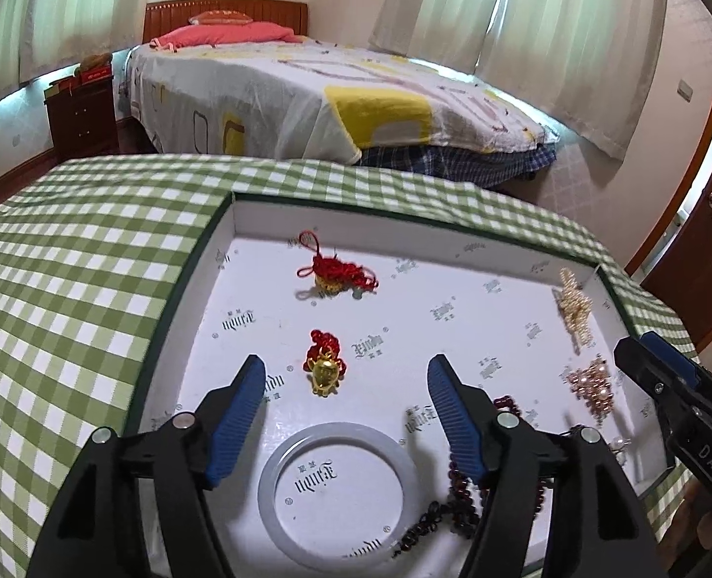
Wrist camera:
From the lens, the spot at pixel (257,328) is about 6.2 inches away.
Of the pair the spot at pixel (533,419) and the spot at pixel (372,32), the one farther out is the spot at pixel (372,32).
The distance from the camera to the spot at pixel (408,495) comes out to 4.4 inches.
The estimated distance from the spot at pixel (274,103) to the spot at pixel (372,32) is 74.1 inches.
